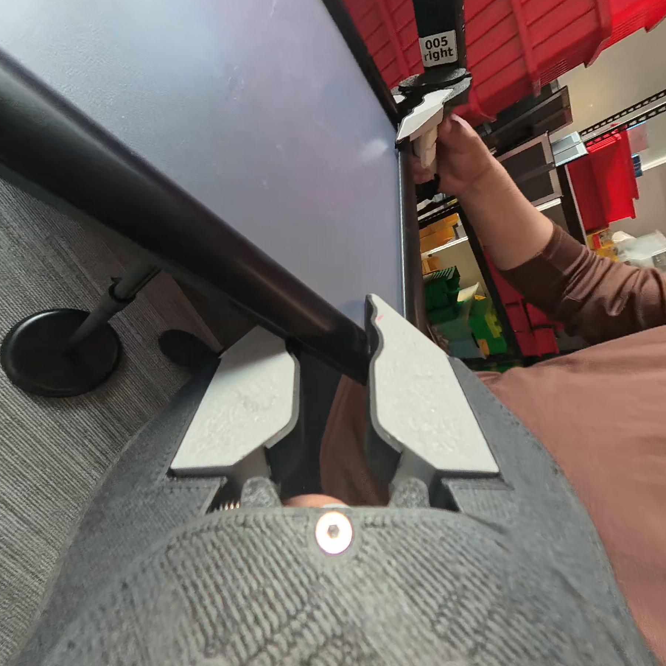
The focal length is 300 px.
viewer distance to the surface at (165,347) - 101.0 centimetres
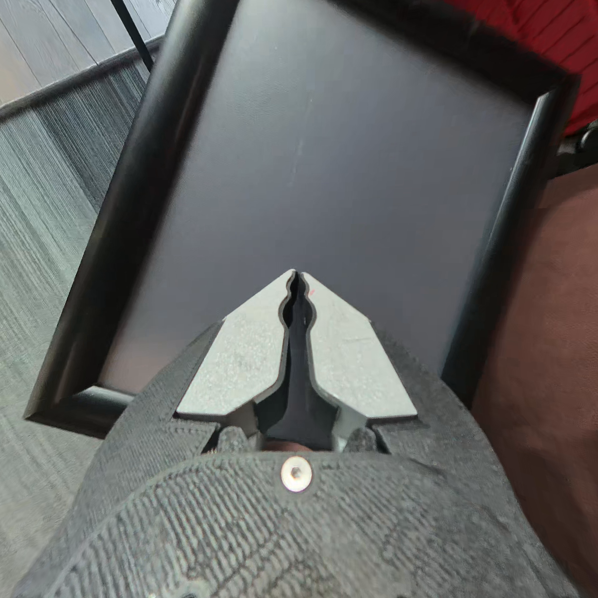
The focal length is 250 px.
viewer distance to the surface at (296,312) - 15.4 centimetres
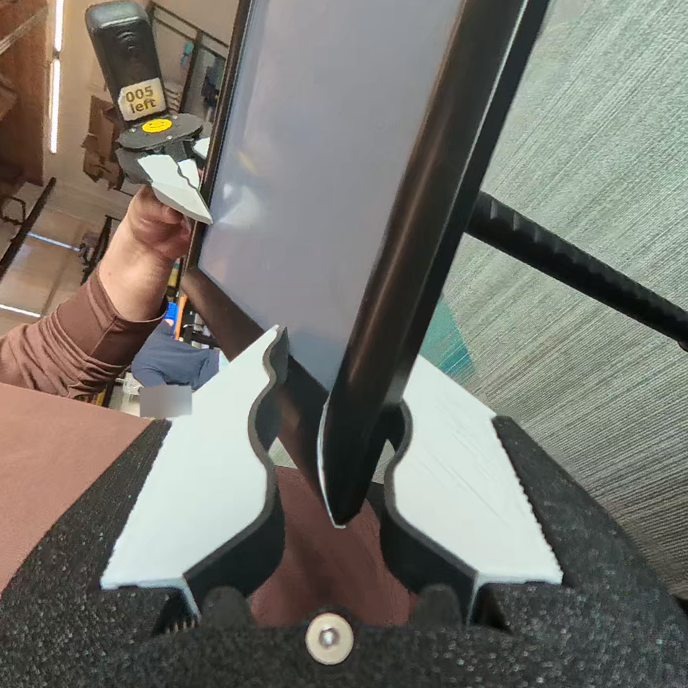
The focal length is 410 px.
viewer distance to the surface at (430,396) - 10.3 centimetres
